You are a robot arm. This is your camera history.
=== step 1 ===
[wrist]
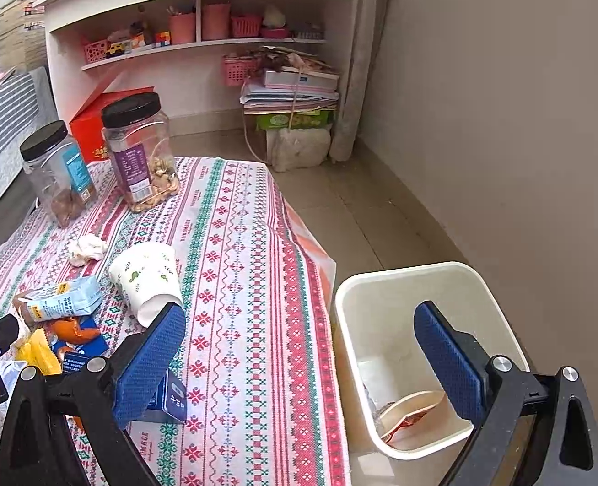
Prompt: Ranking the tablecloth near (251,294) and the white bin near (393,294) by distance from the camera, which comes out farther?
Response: the white bin

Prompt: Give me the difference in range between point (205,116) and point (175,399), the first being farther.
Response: approximately 95.8 cm

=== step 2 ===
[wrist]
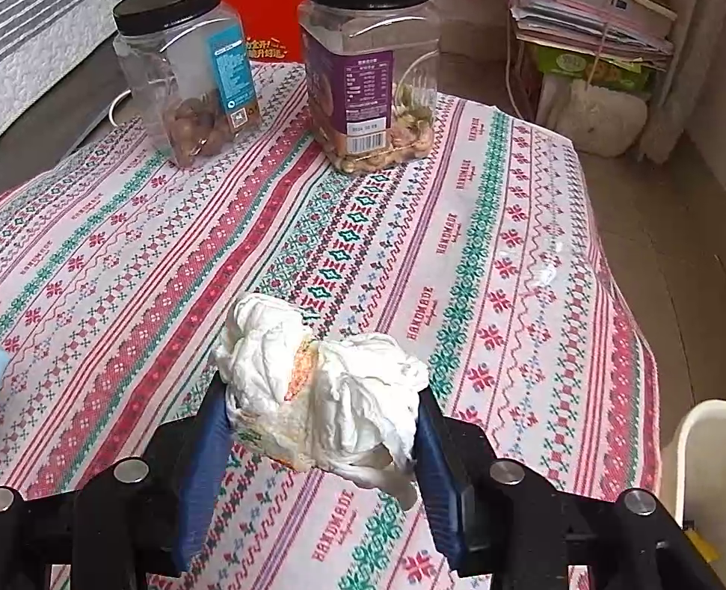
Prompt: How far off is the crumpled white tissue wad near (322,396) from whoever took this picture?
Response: approximately 9.9 cm

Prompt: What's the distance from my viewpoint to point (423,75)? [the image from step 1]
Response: approximately 63.2 cm

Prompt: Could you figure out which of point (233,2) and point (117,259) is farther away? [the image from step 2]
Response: point (233,2)

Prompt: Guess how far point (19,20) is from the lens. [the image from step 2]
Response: approximately 52.1 cm

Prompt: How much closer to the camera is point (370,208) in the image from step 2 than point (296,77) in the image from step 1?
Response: 44.3 cm

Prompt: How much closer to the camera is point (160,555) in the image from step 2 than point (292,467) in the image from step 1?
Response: 12.7 cm

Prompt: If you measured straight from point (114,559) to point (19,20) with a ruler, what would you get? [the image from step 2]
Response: approximately 88.8 cm

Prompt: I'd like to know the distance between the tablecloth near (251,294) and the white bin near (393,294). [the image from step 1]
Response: approximately 19.2 cm

